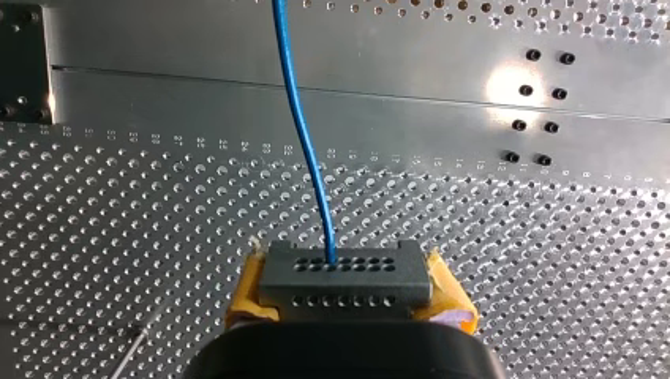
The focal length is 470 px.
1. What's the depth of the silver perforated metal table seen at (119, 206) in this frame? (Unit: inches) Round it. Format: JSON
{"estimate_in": 18}
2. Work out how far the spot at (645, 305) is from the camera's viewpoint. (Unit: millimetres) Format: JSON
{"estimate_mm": 492}
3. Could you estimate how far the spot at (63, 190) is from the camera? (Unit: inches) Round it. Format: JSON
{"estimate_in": 18}
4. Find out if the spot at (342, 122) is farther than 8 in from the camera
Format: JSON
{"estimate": true}
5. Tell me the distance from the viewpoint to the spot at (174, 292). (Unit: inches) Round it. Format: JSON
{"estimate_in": 19}
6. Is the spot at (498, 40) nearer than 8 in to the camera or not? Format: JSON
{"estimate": false}
